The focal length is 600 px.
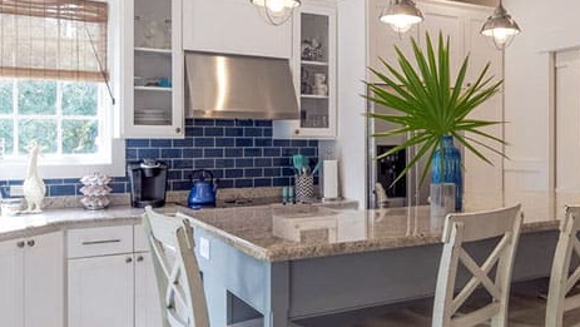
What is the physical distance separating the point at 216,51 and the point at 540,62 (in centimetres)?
237

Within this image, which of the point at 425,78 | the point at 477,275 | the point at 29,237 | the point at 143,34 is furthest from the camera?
the point at 143,34

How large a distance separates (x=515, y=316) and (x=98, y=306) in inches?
98.8

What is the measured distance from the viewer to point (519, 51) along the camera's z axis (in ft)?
14.7

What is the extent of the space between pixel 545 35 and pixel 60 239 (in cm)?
349

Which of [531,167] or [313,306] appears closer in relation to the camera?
[313,306]

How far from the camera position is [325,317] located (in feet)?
7.30

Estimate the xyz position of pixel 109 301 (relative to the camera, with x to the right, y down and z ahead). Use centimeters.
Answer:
(-103, 80, 370)

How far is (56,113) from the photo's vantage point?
4232mm

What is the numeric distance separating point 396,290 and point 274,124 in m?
2.94

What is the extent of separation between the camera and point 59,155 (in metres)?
4.22

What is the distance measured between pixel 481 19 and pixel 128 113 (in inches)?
107

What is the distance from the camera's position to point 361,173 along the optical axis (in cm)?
425

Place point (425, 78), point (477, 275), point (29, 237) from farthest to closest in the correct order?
point (29, 237) > point (425, 78) > point (477, 275)

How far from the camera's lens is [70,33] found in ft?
13.6

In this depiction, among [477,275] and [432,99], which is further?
[432,99]

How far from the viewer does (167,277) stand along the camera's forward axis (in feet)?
6.66

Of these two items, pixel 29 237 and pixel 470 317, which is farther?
pixel 29 237

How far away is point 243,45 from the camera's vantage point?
4.24 m

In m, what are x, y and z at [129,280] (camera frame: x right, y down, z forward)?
(-0.93, 0.69, 3.75)

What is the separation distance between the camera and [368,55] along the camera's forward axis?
4.23 metres

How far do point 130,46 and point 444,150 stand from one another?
2471mm

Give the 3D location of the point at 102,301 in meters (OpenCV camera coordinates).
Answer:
(-1.07, 0.80, 3.68)
